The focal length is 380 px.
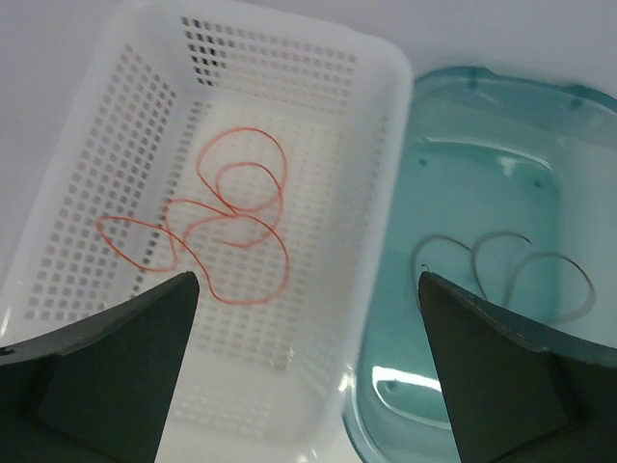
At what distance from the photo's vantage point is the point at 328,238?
38.5 centimetres

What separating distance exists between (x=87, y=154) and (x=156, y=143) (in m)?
0.084

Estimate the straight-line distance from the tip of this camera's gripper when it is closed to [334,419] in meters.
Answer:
0.166

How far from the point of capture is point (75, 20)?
11.24 inches

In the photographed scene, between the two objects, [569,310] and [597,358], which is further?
[569,310]

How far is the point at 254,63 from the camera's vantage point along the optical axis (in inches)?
14.51

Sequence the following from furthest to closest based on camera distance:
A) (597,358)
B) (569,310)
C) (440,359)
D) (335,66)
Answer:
(569,310) > (335,66) > (440,359) > (597,358)

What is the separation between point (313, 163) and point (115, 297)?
0.242 meters

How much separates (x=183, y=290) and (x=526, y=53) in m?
0.351

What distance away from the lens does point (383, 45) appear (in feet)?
1.052

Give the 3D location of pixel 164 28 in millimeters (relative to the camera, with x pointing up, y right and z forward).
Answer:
(194, -136, 347)

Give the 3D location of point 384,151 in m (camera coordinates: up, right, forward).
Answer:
(0.069, 0.059, 0.306)

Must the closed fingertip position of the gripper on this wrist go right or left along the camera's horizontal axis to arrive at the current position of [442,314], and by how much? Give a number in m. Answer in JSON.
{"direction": "right", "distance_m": 0.045}

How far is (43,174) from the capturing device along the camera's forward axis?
29.5 centimetres

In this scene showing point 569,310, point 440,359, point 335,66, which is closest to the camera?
point 440,359

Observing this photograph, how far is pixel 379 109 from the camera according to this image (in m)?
0.335

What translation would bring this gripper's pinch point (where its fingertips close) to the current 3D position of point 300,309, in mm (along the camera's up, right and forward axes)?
(-55, -9, 230)

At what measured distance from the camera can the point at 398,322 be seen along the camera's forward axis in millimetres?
381

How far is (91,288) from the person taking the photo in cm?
34.2

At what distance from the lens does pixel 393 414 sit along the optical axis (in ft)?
1.204

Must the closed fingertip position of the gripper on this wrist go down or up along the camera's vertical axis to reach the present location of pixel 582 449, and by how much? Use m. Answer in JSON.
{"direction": "down", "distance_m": 0.019}

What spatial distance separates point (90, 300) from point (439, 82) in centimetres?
37.9

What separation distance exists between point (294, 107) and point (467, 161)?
7.77 inches

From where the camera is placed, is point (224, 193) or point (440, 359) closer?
point (440, 359)

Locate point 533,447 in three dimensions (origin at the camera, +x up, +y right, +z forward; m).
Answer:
(-0.042, 0.044, 0.075)

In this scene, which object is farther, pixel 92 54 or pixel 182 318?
pixel 92 54

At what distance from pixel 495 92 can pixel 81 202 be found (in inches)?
15.26
